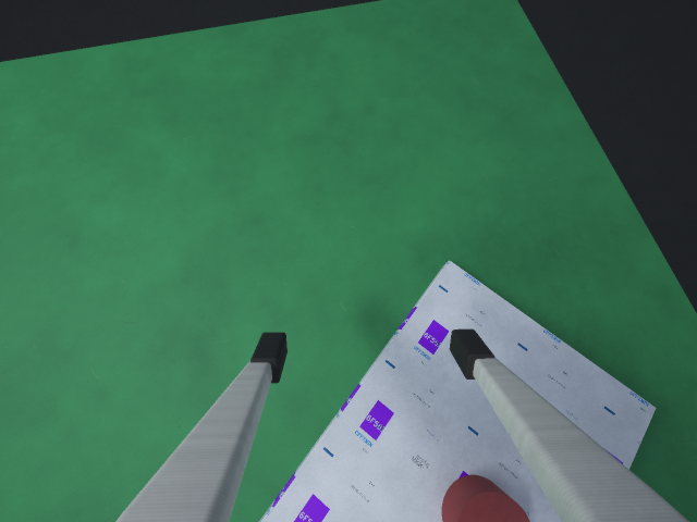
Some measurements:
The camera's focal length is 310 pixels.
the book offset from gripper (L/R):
Right: 52 millimeters
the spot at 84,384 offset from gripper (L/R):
Left: 165 millimeters
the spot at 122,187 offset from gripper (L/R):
Left: 168 millimeters
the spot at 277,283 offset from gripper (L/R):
Left: 53 millimeters
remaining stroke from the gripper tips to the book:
40 millimeters
